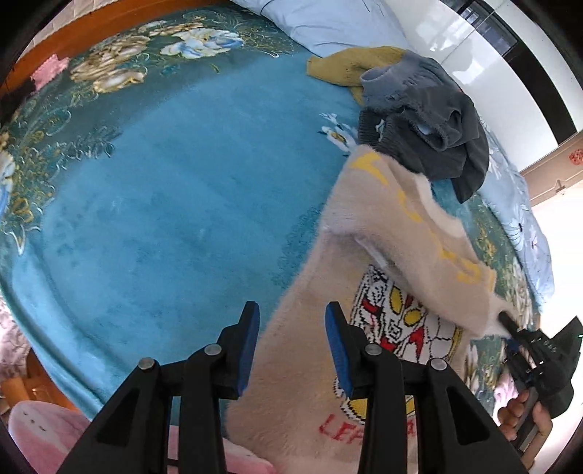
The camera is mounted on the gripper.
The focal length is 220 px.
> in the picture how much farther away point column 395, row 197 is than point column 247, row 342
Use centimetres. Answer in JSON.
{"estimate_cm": 13.9}
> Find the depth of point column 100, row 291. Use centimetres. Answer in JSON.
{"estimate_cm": 15.3}
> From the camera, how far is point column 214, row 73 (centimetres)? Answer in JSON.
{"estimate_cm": 28.5}
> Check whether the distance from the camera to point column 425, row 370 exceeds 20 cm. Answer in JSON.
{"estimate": false}
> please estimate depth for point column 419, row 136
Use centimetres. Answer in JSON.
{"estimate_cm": 29.2}
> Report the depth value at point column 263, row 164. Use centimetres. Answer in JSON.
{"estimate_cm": 25.2}
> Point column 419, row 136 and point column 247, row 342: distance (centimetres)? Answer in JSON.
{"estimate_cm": 38.3}
